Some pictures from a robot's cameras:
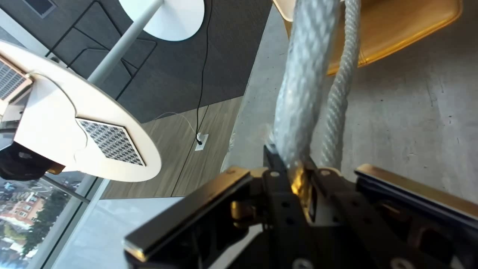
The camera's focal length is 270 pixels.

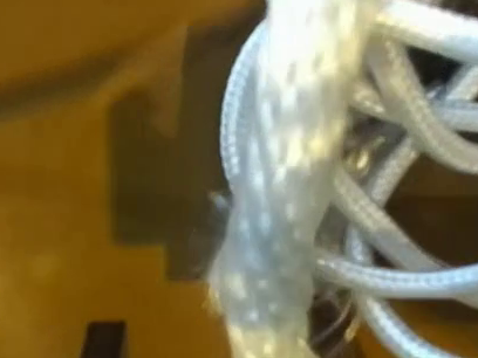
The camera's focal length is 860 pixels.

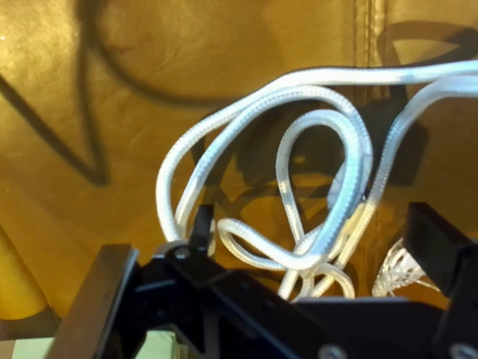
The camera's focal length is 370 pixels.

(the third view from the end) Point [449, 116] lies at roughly 0.587 m from the camera.
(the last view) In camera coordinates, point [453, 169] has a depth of 0.163 m.
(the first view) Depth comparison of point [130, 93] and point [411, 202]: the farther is point [130, 93].
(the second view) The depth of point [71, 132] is 0.194 m.
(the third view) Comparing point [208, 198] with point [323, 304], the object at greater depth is point [208, 198].
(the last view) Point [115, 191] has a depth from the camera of 0.205 m.
